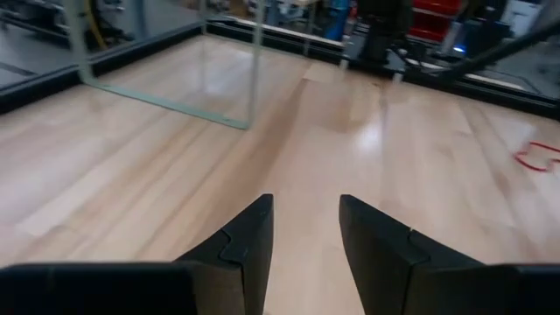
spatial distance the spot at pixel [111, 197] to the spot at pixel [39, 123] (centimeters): 14.1
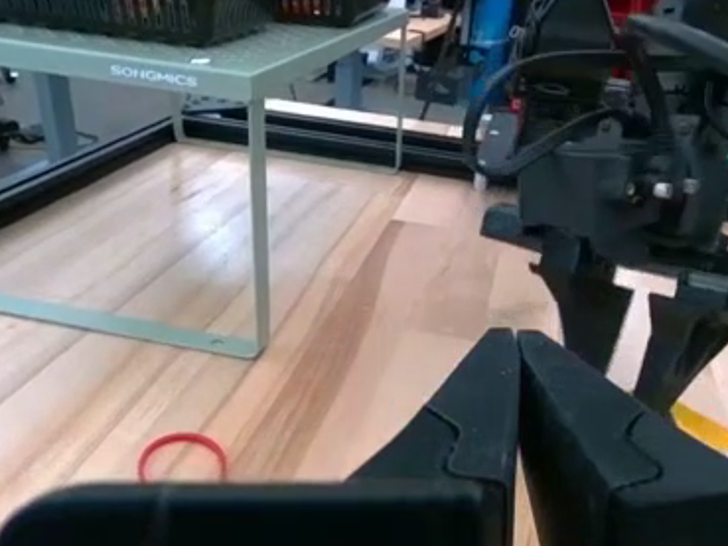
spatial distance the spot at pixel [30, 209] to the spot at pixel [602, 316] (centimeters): 41.6
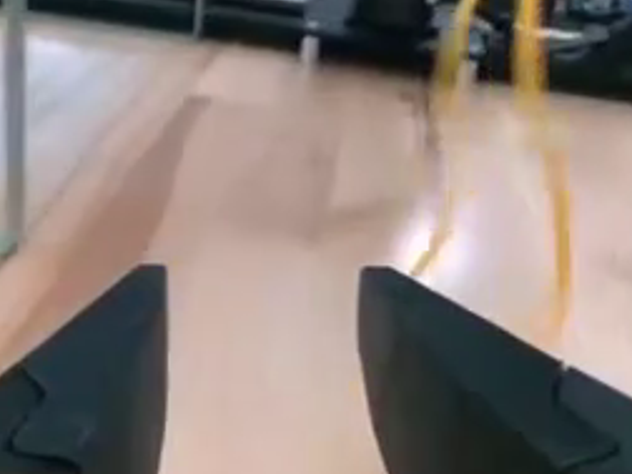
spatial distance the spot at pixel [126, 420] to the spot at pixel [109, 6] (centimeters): 55.4
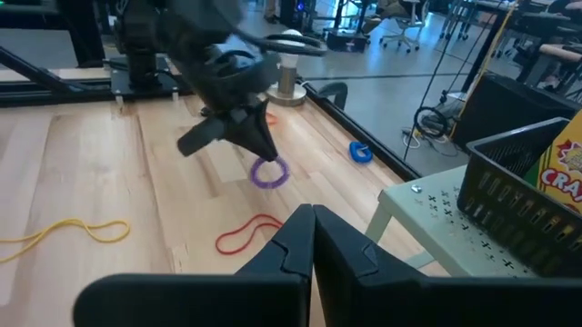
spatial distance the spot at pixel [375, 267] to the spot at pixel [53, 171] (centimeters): 49.3
